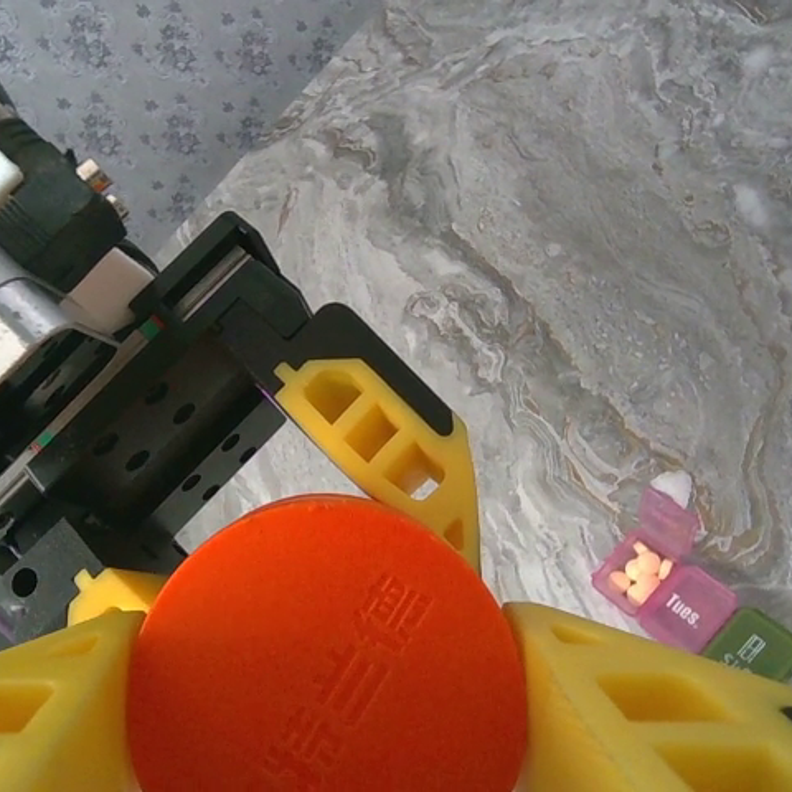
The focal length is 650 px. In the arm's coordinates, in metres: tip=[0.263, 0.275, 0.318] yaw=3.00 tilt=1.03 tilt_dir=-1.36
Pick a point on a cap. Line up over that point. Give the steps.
Cap: pixel (334, 644)
Spot straight below the gripper: (324, 640)
Error right in the image ≈ 0.011 m
Error up in the image ≈ -0.004 m
Image right, in the arm's axes = (cos(yaw), sin(yaw)) = (cos(3.00), sin(3.00)) = (-0.990, 0.141)
Image up, in the arm's axes = (-sin(yaw), cos(yaw)) = (-0.141, -0.990)
Move = error right × image right + error up × image up = 0.011 × (-0.990, 0.141) + (-0.004) × (-0.141, -0.990) = (-0.010, 0.006) m
Goal = tip + move = (0.263, 0.275) + (-0.010, 0.006) = (0.253, 0.281) m
Distance to move = √((-0.010)² + 0.006²) = 0.012 m
Already lined up (within 0.02 m)? 0.012 < 0.02, so yes
